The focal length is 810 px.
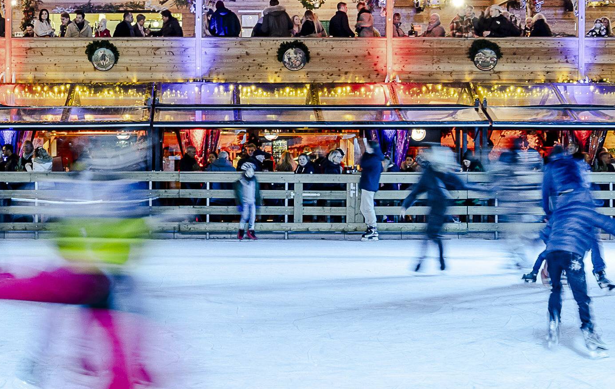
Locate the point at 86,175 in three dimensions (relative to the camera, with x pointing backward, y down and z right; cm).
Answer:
(-435, -11, -120)

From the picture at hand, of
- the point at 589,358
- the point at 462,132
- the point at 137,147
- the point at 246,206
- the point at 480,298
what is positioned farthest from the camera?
the point at 462,132

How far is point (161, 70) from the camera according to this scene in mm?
17049

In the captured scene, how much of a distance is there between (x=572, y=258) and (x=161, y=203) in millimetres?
9740

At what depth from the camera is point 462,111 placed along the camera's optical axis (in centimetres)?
1619

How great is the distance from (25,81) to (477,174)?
9.47 meters

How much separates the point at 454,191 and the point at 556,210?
8.60 meters

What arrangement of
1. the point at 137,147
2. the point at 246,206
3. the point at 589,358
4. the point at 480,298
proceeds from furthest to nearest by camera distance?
the point at 246,206, the point at 480,298, the point at 589,358, the point at 137,147

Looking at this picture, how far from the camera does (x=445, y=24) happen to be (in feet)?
64.2

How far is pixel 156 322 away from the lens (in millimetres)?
6576

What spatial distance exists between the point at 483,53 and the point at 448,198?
8.33 m

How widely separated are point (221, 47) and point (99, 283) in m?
13.3

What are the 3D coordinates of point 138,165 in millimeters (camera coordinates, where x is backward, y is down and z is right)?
(-4961, -178, -1041)

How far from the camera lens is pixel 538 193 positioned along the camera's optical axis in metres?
9.07

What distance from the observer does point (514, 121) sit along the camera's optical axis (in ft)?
51.7

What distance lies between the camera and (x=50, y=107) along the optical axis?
15978mm

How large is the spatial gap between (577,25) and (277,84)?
21.6 ft

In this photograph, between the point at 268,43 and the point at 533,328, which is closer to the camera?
the point at 533,328

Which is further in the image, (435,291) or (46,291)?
(435,291)

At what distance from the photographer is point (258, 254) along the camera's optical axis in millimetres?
11596

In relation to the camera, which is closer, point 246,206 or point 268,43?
point 246,206

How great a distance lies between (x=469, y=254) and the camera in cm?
1163

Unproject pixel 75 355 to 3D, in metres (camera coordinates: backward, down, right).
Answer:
(-5.46, 1.09, -1.58)
